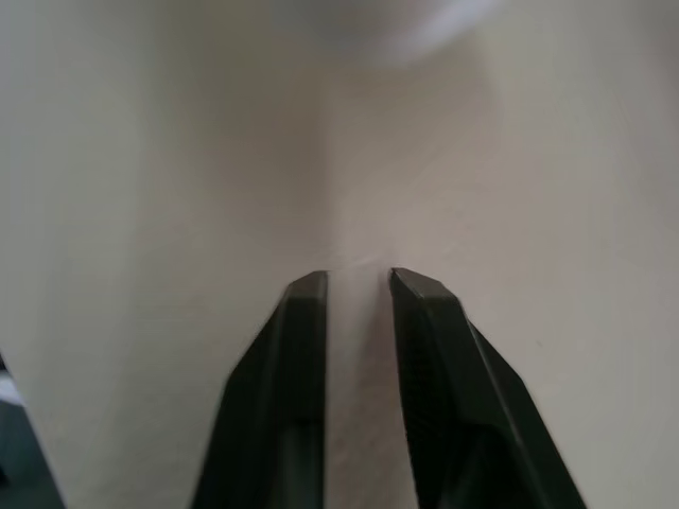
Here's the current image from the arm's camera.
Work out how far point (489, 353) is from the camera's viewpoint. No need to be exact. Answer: Estimated at 7 centimetres.
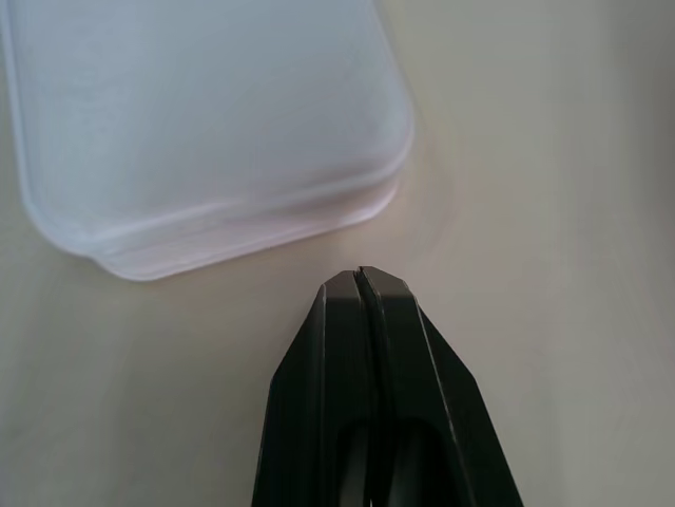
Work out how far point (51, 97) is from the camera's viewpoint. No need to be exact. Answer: Estimated at 9 centimetres.
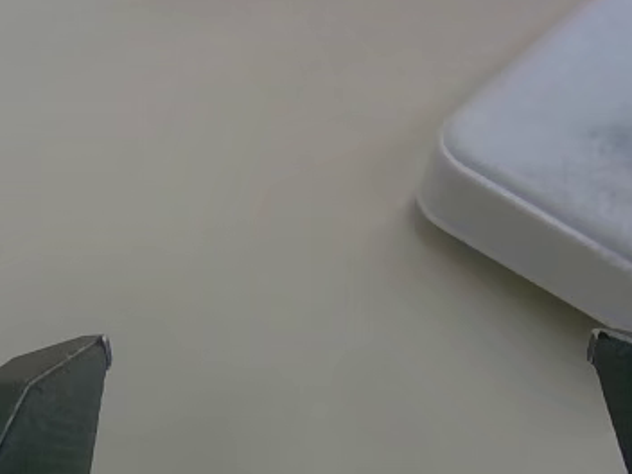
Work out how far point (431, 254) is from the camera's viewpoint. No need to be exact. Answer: Estimated at 20 centimetres.
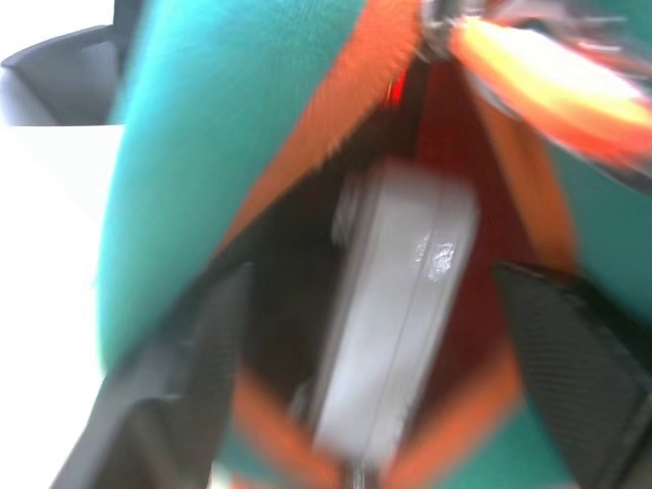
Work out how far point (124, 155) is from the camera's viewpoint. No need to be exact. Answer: Estimated at 7 centimetres.
